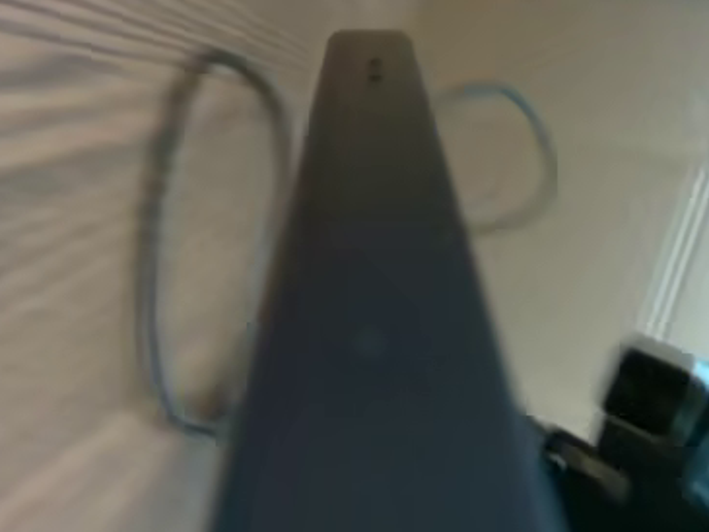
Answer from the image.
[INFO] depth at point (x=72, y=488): 21.1 centimetres
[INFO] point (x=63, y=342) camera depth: 18.9 centimetres
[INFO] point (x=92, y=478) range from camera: 22.4 centimetres
